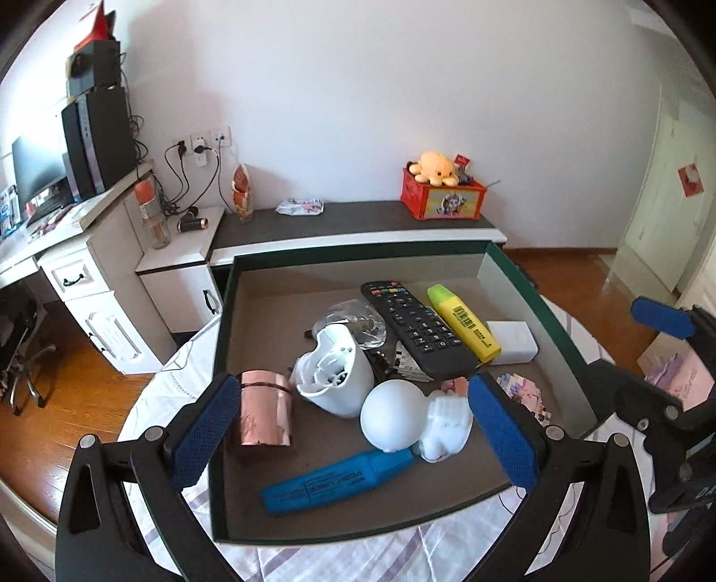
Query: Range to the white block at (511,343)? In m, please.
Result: Approx. 0.220 m
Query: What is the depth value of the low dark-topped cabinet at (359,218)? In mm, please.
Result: Approx. 1067 mm
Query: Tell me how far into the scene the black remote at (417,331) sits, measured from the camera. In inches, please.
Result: Approx. 8.1 in
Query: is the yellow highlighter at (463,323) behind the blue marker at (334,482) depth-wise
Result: Yep
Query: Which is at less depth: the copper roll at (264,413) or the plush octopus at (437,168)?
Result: The copper roll
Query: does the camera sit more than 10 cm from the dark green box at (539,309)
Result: Yep
